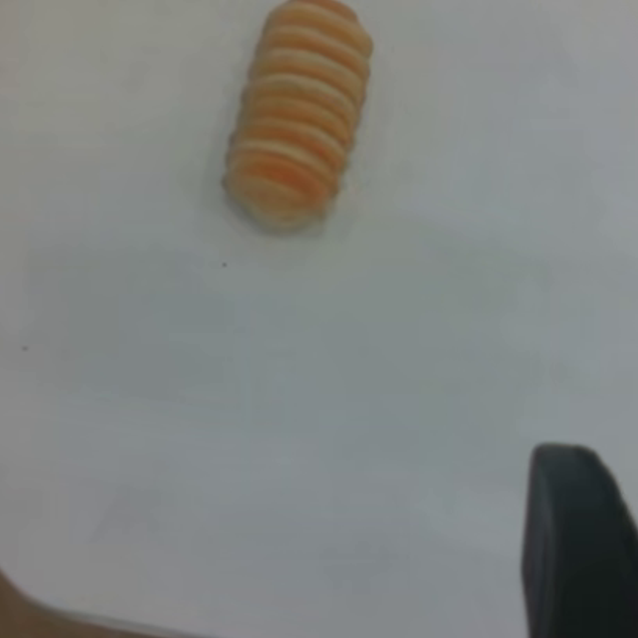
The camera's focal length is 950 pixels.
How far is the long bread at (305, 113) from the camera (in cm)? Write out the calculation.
Physical span ≈ 6.2 cm
Endpoints: (241, 98), (356, 126)
Span in pixels = √((356 − 241)² + (126 − 98)²) = 118 px
Depth = focal length × physical span / span in pixels = 950 × 6.2 / 118 = 49.9 cm
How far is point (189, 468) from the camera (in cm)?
42.9
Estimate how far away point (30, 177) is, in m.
0.50
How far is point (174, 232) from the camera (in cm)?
48.9
